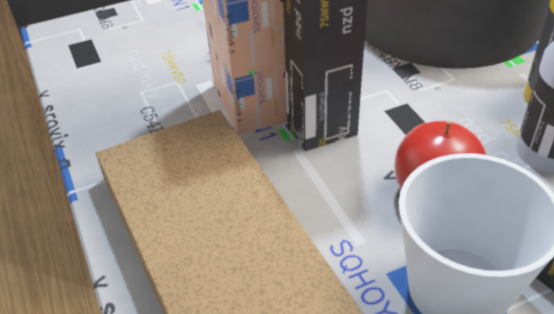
depth diff point (41, 263) - point (528, 259) - 99 cm.
depth diff point (254, 195) - point (463, 299) - 8 cm.
depth diff point (6, 139) - the box at (227, 253) - 126 cm.
depth diff point (2, 216) - the cup at (475, 233) - 106 cm.
distance camera to point (289, 296) - 37 cm.
